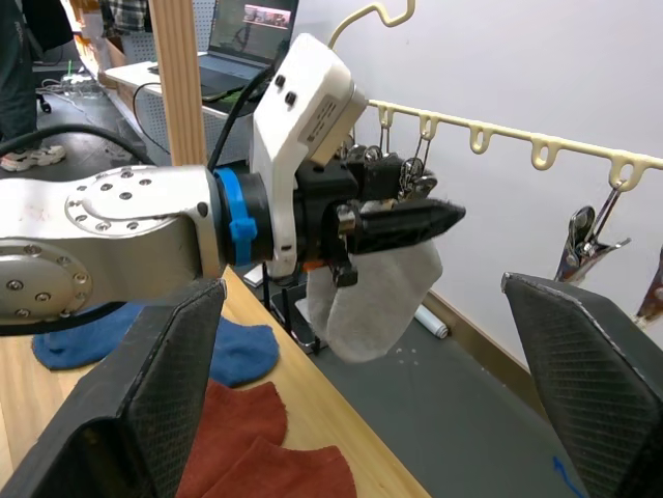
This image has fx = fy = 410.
- Camera distance of the point at (152, 16) (inches)? No need to be exact.
- It's 17 inches away.
- Camera distance of the point at (184, 408) (inches)? No need to be exact.
- It's 3 inches away.
- Camera distance of the point at (197, 153) (inches)? No need to be exact.
- It's 22 inches away.
- Camera distance of the point at (358, 434) (inches)? No need to be exact.
- It's 13 inches away.
- Camera distance of the point at (238, 354) (inches)? No need to be exact.
- It's 15 inches away.
